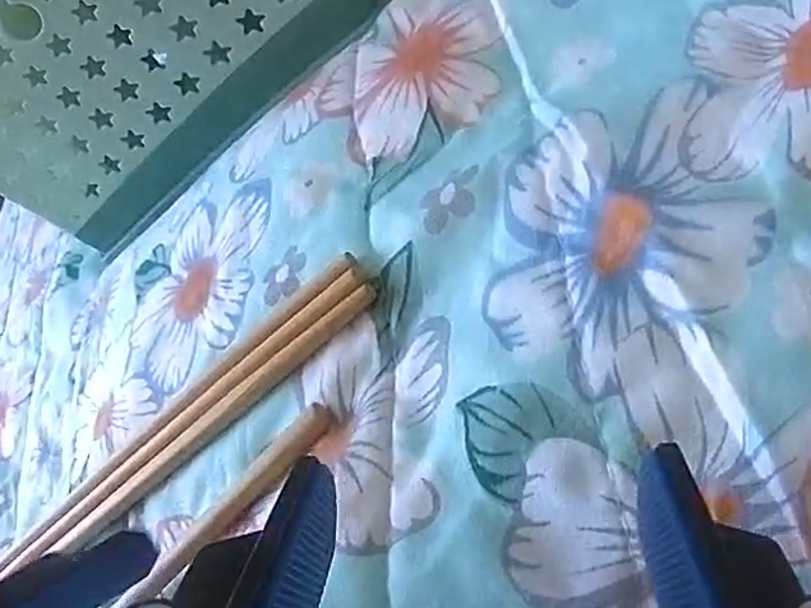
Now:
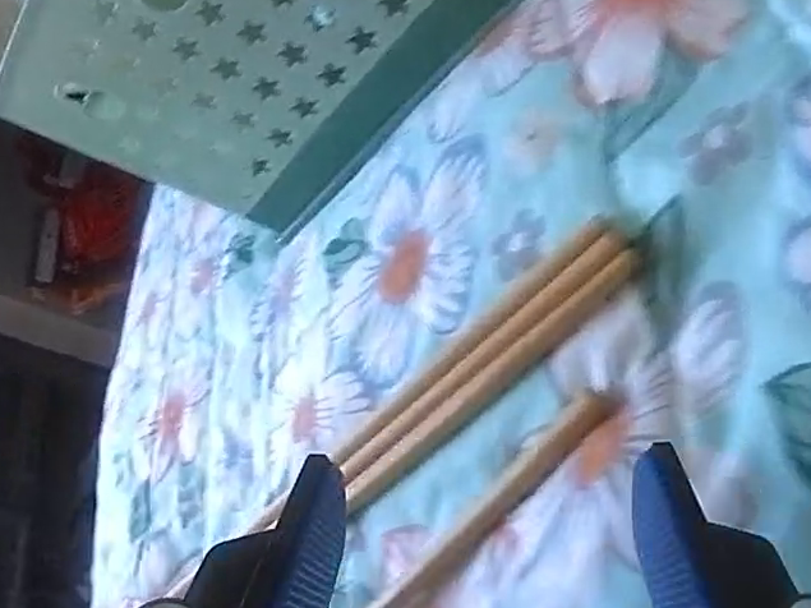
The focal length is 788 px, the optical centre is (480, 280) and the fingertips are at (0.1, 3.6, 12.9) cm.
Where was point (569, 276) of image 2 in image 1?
[317, 304]
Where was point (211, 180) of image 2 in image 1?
[47, 198]
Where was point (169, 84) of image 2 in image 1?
[18, 106]
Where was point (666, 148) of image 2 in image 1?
[409, 201]
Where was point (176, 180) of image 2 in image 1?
[18, 195]
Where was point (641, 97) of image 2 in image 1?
[401, 156]
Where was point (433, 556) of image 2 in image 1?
[190, 540]
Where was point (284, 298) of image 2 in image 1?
[100, 312]
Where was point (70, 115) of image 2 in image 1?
out of view
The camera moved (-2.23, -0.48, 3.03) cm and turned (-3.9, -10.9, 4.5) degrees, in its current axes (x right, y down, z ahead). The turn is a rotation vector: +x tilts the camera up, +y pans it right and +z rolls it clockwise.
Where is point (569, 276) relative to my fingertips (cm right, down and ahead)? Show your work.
Match in image 1: (317, 304)
Lens distortion: small
Corrected for the turn = (317, 304) rotated by (3.9, 10.9, -4.5) degrees = (469, 257)
Disparity in x = 469 - 569 = -100 px
Pixels from centre = 469 - 480 = -11 px
Depth = (focal length * move right - pixels from centre * move ahead) / disparity = (788 * (-2.23) - (-11) * 3.03) / (-100) = (-1757.24 - (-33.33)) / (-100) = -1723.91 / (-100) = 17.2 cm
Right of the camera = (x - centre x) * depth / focal length = (569 - 480) * 17.2 / 788 = 1.9 cm
Down from the camera = (y - centre y) * depth / focal length = (276 - 280) * 17.2 / 788 = -0.1 cm
From the fingertips = (right, down, depth) - fingertips = (1.9, -0.1, 17.2) - (0.1, 3.6, 12.9) = (1.8, -3.7, 4.3) cm
Is that point where the fingertips would close? no
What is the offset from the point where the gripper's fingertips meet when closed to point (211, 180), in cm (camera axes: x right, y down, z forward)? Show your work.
Match in image 1: (47, 198)
Lens distortion: too large to triangulate
Estimated depth: about 29.8 cm
Right of the camera: about -10.7 cm
Down from the camera: about -4.0 cm
From the fingertips = (right, down, depth) - fingertips = (-10.7, -4.0, 29.8) - (0.1, 3.6, 12.9) = (-10.8, -7.6, 16.9) cm
Is that point where the fingertips would close? no
